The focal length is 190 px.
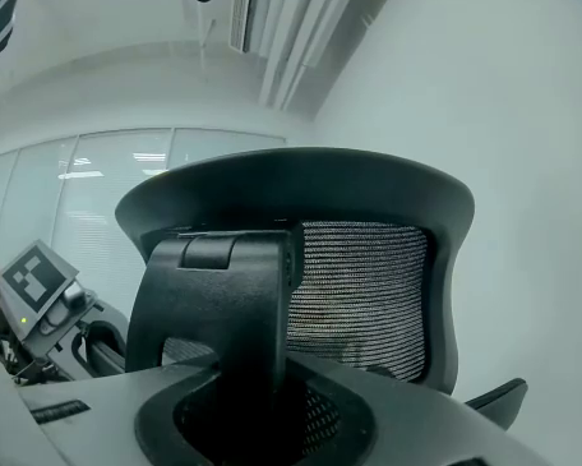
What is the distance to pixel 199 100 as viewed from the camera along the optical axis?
160.5 centimetres

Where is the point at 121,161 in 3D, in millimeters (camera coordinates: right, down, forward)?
(-1472, -678, 1292)

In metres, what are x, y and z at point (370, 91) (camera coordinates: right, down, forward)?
(0.524, -0.898, 1.069)

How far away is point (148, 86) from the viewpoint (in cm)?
144.9

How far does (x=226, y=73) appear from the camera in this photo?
1.742 meters

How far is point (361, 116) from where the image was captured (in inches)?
46.47

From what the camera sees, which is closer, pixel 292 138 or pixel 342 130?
pixel 342 130

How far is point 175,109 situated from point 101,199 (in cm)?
110.2

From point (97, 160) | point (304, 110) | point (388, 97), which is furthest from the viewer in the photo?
point (304, 110)

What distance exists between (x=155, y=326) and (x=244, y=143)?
187.8 cm

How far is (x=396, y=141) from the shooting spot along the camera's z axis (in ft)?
2.989

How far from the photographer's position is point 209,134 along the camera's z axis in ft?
5.239

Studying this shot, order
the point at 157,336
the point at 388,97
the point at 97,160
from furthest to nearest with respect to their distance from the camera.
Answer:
the point at 97,160
the point at 388,97
the point at 157,336

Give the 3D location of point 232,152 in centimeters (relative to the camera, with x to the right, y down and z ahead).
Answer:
(-50.8, -73.6, 163.5)

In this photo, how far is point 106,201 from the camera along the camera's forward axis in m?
1.200

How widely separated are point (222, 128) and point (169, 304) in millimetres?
1953

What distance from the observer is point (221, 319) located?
2.75 inches

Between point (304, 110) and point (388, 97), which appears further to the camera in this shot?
point (304, 110)

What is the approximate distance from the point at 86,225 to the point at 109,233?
0.262 meters

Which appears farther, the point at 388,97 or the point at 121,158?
the point at 121,158

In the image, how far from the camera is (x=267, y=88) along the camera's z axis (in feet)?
5.311

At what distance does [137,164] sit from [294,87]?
158.7 centimetres

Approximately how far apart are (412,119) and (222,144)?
4.827ft
